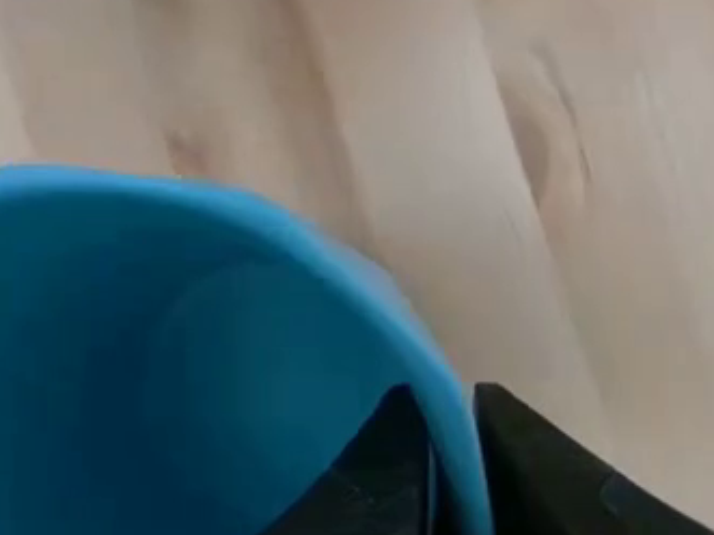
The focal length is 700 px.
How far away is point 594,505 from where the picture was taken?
0.216 ft

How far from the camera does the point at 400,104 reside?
18.6cm

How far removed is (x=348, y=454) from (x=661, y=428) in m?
0.115

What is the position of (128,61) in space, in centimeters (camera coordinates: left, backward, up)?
(6.7, -21.0, 6.0)

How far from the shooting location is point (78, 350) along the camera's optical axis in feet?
0.436

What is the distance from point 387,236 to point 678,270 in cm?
7.3

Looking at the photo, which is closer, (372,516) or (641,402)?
(372,516)

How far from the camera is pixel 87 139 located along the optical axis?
0.706ft

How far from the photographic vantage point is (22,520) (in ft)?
0.385

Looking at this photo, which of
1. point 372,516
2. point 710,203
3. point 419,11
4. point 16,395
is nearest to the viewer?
point 372,516

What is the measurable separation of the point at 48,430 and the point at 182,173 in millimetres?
95

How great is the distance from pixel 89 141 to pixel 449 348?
0.124 meters

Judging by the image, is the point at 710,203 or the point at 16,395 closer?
the point at 16,395

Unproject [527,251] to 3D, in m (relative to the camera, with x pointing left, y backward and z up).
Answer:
(-0.043, -0.176, 0.004)

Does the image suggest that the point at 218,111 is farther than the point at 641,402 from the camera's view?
Yes

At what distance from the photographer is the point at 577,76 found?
172mm

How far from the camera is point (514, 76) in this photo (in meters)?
0.176

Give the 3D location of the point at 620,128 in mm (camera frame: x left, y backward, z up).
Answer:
(-64, -169, 34)

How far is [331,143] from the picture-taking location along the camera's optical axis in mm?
191

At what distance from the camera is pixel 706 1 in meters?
0.162

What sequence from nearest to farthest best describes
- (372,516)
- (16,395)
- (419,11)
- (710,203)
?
1. (372,516)
2. (16,395)
3. (710,203)
4. (419,11)

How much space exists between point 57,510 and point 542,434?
88 millimetres

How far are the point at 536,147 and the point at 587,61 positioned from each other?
2.4cm
